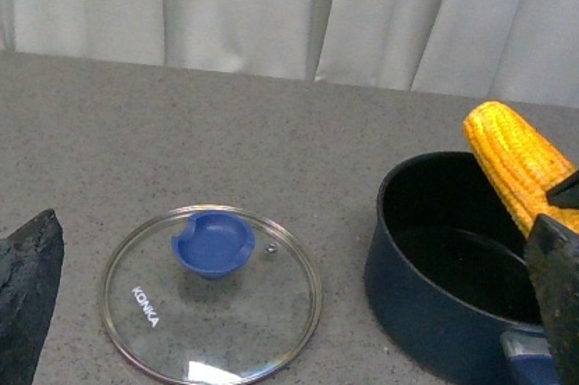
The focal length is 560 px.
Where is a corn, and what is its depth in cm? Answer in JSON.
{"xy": [519, 161], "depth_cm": 34.5}
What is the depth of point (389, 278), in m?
0.385
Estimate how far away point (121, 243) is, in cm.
46.1
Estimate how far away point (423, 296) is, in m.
0.353
